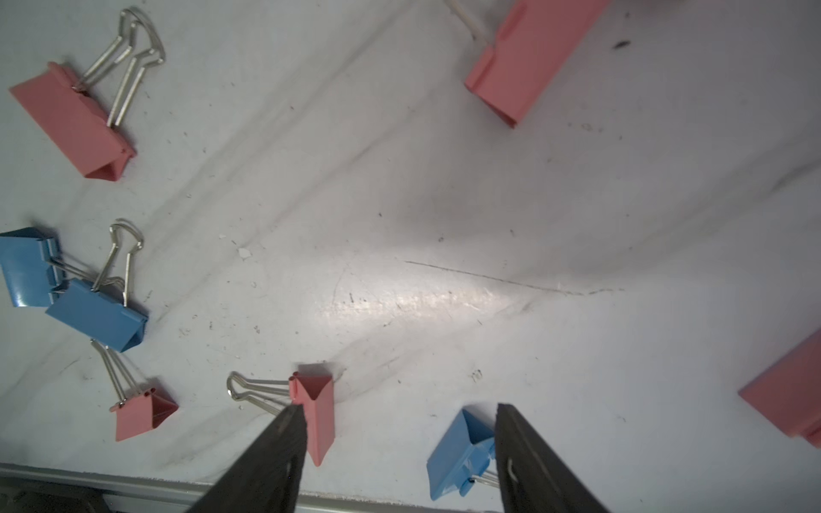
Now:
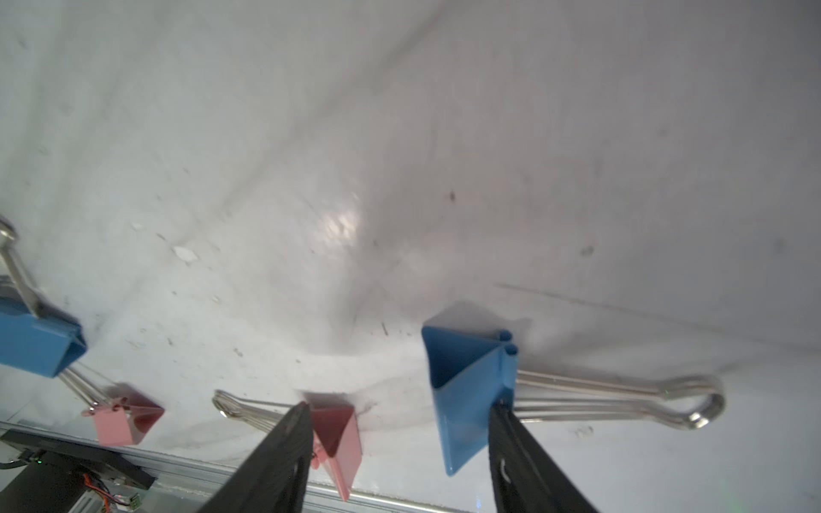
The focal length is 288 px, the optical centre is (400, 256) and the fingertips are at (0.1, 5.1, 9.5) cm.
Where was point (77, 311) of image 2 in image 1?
[152, 304]
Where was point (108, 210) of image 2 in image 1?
[209, 227]
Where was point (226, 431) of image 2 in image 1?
[226, 426]
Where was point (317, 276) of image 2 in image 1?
[315, 263]
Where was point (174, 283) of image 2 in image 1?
[231, 274]
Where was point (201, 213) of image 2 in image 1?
[260, 227]
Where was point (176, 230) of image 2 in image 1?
[244, 238]
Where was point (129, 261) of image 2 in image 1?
[207, 260]
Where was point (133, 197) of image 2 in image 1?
[226, 220]
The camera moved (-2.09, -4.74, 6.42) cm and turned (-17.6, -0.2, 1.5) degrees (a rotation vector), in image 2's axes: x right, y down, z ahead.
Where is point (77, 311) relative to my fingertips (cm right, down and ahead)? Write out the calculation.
Same point in image 1: (152, 304)
Lens distortion: small
Without the rotation = (152, 304) rotated by (17.6, 0.2, -1.5) degrees = (156, 221)
Parallax in y = 221 − 311 = -90 px
Pixels from centre = 221 − 256 = -35 px
Depth = (focal length × move down − pixels from centre × move ahead) ÷ parallax = (288 × (-4.74) − (-35) × 6.42) ÷ (-90) = (-1365.12 − (-224.7)) ÷ (-90) = -1140.42 ÷ (-90) = 12.7 cm
Right of the camera = (x − centre x) × depth ÷ focal length = (77 − 400) × 12.7 ÷ 288 = -14.2 cm
Down from the camera = (y − centre y) × depth ÷ focal length = (311 − 256) × 12.7 ÷ 288 = 2.4 cm
From the fingertips = (right, down, depth) − fingertips = (-14.2, 2.4, 12.7) − (0.1, 5.1, 9.5) = (-14.3, -2.7, 3.2) cm
If I closed now, would that point be between the fingertips? no
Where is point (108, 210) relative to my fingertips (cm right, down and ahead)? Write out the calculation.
Same point in image 1: (209, 227)
Lens distortion: small
Without the rotation = (209, 227) rotated by (17.6, 0.2, -1.5) degrees = (193, 138)
Parallax in x = 193 − 108 = 85 px
Pixels from centre = 193 − 400 = -207 px
Depth = (focal length × move right − pixels from centre × move ahead) ÷ parallax = (288 × (-2.09) − (-207) × 6.42) ÷ 85 = (-601.92 − (-1328.94)) ÷ 85 = 727.02 ÷ 85 = 8.6 cm
Right of the camera = (x − centre x) × depth ÷ focal length = (108 − 400) × 8.6 ÷ 288 = -8.7 cm
Down from the camera = (y − centre y) × depth ÷ focal length = (210 − 256) × 8.6 ÷ 288 = -1.4 cm
From the fingertips = (right, down, depth) − fingertips = (-8.7, -1.4, 8.6) − (0.1, 5.1, 9.5) = (-8.8, -6.5, -0.9) cm
If I closed now, would that point be between the fingertips? no
